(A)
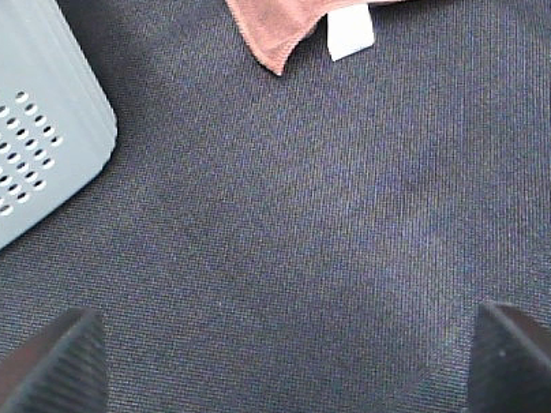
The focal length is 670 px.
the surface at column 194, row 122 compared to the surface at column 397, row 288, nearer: the surface at column 397, row 288
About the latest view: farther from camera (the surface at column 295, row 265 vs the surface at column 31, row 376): the surface at column 295, row 265
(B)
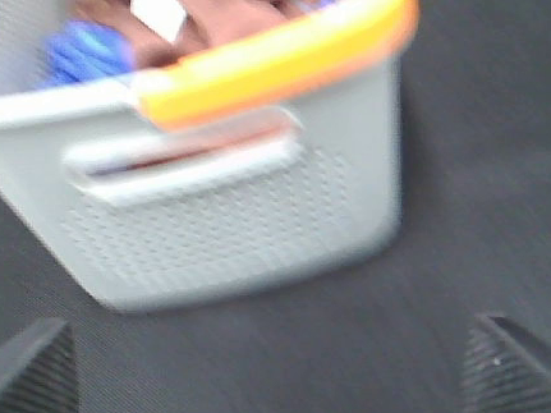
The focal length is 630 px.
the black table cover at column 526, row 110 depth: 497mm
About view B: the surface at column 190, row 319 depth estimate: 433mm
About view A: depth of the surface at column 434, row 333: 337mm
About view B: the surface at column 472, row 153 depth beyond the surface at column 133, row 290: 63mm
